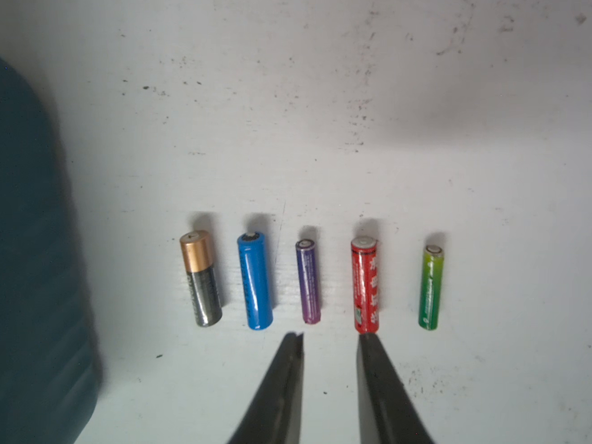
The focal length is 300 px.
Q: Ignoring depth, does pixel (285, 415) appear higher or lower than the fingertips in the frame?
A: Lower.
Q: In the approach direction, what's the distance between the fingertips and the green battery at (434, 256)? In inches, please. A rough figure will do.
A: 2 inches.
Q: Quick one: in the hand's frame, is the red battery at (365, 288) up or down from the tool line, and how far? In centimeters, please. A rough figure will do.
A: 3 centimeters down.
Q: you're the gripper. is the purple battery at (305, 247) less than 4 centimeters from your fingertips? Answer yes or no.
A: No.
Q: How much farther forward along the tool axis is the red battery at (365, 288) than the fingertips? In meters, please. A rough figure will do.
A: 0.05 meters.
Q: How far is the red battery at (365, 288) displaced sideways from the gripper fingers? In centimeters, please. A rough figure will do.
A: 2 centimeters right.
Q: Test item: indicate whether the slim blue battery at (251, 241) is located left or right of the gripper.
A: Left.
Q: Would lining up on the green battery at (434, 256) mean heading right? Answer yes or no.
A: Yes.
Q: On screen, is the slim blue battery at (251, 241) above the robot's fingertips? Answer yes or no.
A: Yes.
